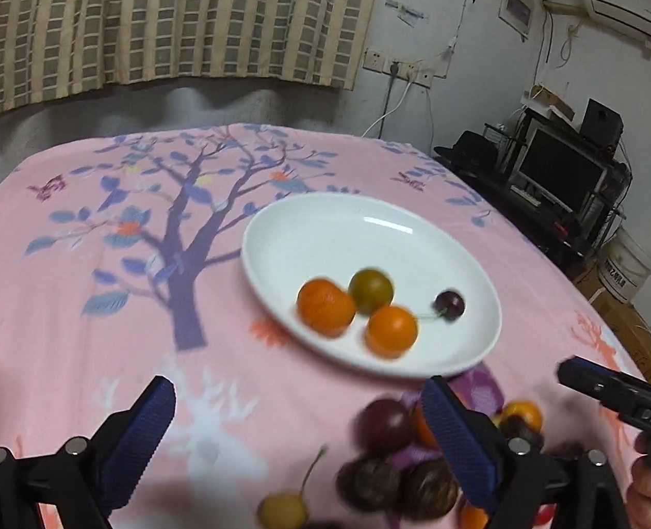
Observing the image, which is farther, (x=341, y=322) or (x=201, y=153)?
(x=201, y=153)

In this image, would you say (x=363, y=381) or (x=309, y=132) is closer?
(x=363, y=381)

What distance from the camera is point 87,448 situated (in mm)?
52

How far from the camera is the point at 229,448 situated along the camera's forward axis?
0.157 metres

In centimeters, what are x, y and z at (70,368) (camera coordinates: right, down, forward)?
(-17.7, 6.9, 15.9)

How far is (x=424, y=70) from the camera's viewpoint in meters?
1.111

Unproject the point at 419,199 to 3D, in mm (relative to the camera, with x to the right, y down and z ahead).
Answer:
(159, -110, 515)

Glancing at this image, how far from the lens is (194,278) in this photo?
0.260 m

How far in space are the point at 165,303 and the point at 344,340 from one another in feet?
0.478

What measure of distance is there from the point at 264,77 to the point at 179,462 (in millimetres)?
1077

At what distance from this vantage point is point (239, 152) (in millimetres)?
498

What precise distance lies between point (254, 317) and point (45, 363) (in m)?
0.171

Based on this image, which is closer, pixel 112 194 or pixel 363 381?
pixel 363 381

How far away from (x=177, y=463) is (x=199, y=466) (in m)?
0.013

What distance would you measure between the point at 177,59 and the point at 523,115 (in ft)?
5.178

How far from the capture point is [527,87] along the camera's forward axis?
1264 mm

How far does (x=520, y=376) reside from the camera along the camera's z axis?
25.5cm

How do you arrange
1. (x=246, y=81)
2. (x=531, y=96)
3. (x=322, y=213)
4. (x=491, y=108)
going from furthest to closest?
(x=491, y=108)
(x=531, y=96)
(x=246, y=81)
(x=322, y=213)

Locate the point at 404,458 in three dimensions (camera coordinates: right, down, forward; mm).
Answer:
(55, 126, 177)

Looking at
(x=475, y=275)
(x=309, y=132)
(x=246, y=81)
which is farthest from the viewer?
(x=246, y=81)

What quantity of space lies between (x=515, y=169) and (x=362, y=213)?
1.460 meters

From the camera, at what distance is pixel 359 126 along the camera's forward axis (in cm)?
118.0

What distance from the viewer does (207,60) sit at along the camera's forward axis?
29.80 inches
